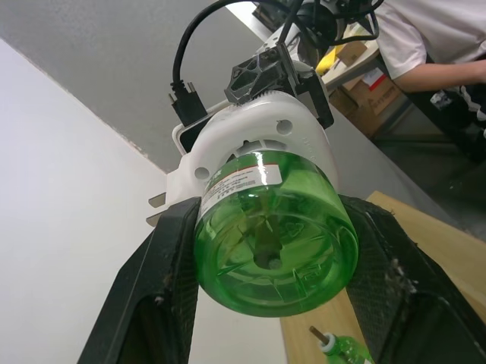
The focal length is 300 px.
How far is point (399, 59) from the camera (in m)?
0.879
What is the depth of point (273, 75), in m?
0.134
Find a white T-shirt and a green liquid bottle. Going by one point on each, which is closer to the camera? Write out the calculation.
White T-shirt: pixel (446, 29), depth ≈ 83.9 cm
Green liquid bottle: pixel (276, 248), depth ≈ 7.6 cm
Compare the depths: 7.6 < 83.9
Closer: green liquid bottle
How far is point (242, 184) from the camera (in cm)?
7.5
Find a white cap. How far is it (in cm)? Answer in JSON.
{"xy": [326, 348], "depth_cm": 30.5}
